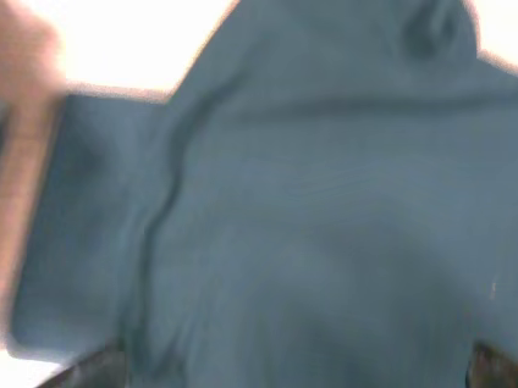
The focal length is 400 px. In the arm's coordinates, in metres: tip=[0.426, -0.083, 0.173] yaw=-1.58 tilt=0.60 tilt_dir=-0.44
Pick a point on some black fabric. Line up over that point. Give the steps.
Black fabric: at (418, 248)
Going straight down, the gripper lands at: (224, 289)
Offset right in the picture ≈ 0.148 m
Offset up in the picture ≈ 0.031 m
Picture right, in the arm's axes = (cos(yaw), sin(yaw)) = (cos(-1.58), sin(-1.58)) = (-0.009, -1.000)
Picture up, in the arm's axes = (-sin(yaw), cos(yaw)) = (1.000, -0.009)
Move = offset right × picture right + offset up × picture up = 0.148 × (-0.009, -1.000) + 0.031 × (1.000, -0.009) = (0.030, -0.148) m
New position = tip + move = (0.426, -0.083) + (0.030, -0.148) = (0.456, -0.231) m
Length of the move = √(0.030² + (-0.148)²) = 0.151 m
Lined up before moving (within 0.02 m)? 0.151 ≥ 0.02, so no
